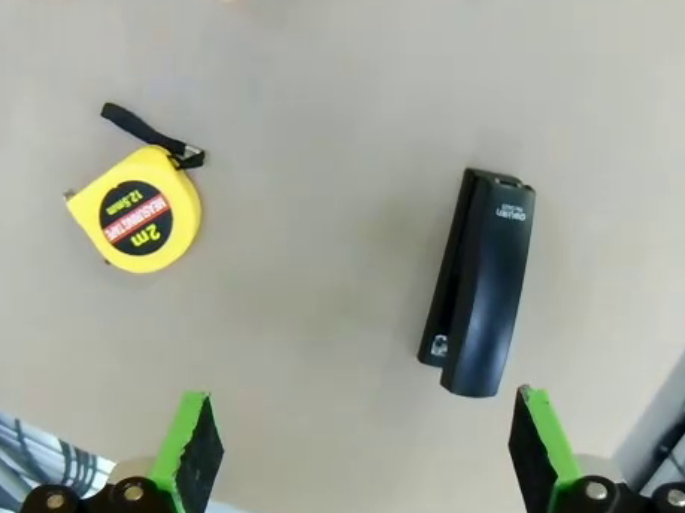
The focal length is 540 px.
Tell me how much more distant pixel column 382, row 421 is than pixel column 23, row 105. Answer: 0.069 m
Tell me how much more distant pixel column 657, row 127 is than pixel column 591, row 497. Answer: 0.172 m
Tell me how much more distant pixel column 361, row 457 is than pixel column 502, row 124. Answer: 0.061 m
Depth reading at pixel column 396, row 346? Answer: 0.289 m
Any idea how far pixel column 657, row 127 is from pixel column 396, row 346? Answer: 0.188 m
